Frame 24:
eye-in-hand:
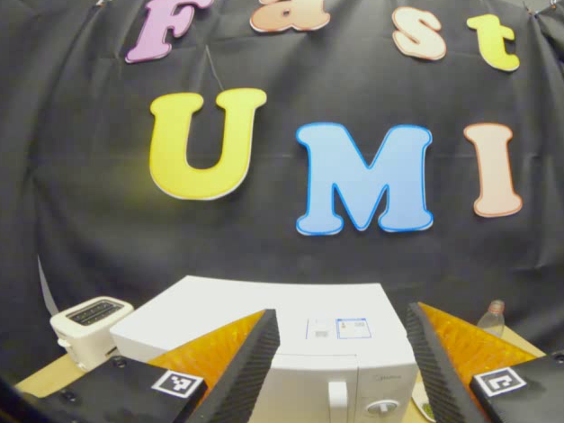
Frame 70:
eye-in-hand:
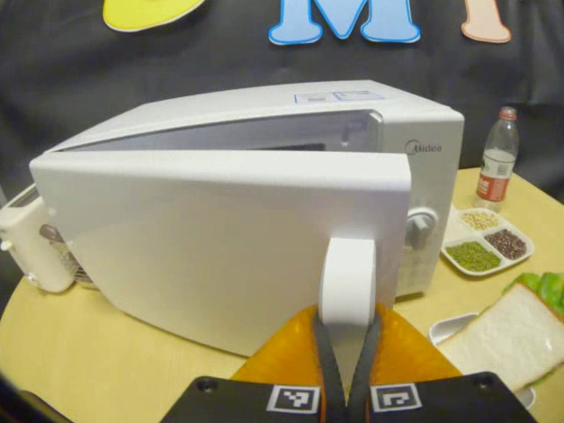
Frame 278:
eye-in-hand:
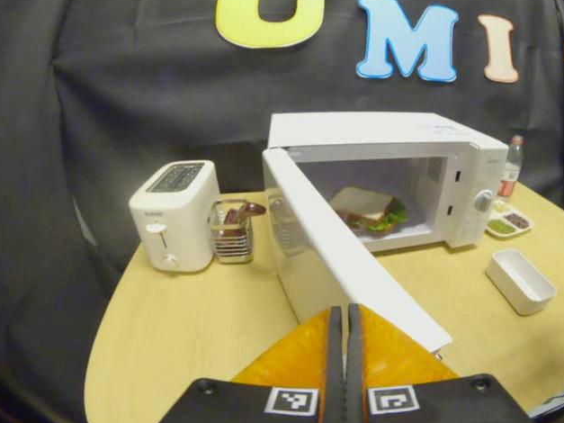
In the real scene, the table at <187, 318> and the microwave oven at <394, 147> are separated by 47 cm, point to point.
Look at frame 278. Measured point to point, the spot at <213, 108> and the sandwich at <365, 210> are 51 cm apart.
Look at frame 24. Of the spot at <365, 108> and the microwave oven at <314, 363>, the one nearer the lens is the microwave oven at <314, 363>.
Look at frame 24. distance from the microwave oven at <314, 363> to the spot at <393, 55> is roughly 86 cm
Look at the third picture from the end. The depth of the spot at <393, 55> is 67 cm.
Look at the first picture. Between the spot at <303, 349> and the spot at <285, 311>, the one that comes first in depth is the spot at <303, 349>.
